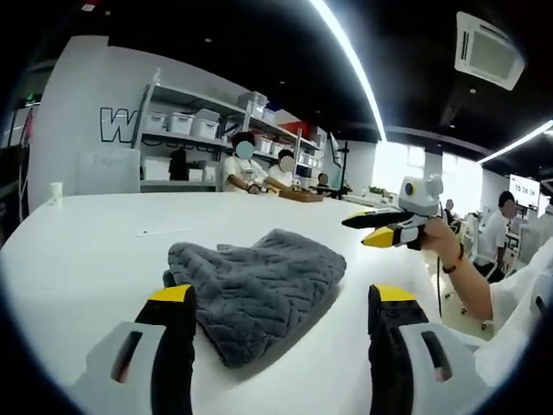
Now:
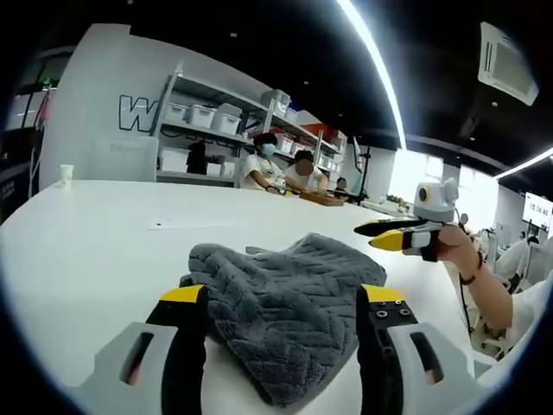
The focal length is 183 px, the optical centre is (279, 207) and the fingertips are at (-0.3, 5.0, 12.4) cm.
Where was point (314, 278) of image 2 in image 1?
[270, 266]
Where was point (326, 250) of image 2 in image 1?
[287, 243]
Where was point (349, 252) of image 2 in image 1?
[307, 243]
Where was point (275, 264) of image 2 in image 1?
[238, 256]
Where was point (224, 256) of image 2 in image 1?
[194, 251]
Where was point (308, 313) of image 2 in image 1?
[258, 292]
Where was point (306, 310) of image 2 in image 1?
[257, 290]
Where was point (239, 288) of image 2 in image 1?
[205, 274]
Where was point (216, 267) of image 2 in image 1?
[187, 259]
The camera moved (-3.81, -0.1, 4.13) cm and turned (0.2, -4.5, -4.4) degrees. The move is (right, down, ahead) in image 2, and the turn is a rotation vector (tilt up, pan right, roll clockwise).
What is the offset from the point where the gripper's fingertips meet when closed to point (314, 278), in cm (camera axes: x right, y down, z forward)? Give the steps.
Same point in image 1: (270, 266)
Lens distortion: too large to triangulate
Estimated depth ≈ 18.5 cm
Right of the camera ≈ 3.8 cm
Down from the camera ≈ 7.7 cm
Offset = (right, down, depth) - fingertips = (3.8, 7.7, 18.5) - (-0.3, 5.0, 12.4) = (4.1, 2.7, 6.1) cm
Is that point where the fingertips would close? no
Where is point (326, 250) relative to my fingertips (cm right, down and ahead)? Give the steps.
Same point in image 1: (287, 243)
Lens distortion: too large to triangulate
Estimated depth ≈ 26.3 cm
Right of the camera ≈ 7.0 cm
Down from the camera ≈ 6.4 cm
Offset = (right, down, depth) - fingertips = (7.0, 6.4, 26.3) - (-0.3, 5.0, 12.4) = (7.3, 1.4, 13.9) cm
Is that point where the fingertips would close? no
